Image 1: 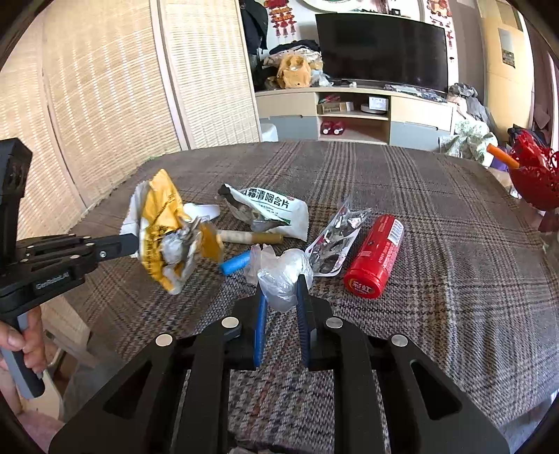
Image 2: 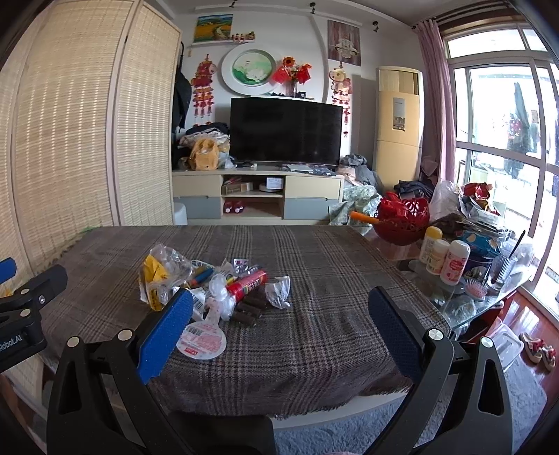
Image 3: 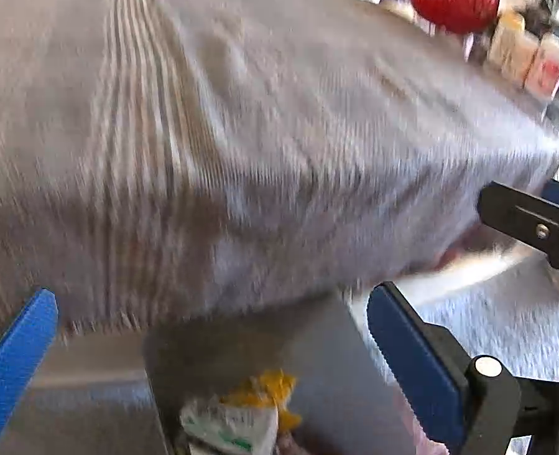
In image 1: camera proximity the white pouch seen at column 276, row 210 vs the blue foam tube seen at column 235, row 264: The blue foam tube
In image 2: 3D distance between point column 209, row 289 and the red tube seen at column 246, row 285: 2.7 inches
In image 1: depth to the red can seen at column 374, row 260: 6.5 inches
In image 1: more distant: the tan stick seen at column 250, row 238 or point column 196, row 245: The tan stick seen at column 250, row 238
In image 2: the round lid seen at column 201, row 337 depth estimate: 9.9 inches
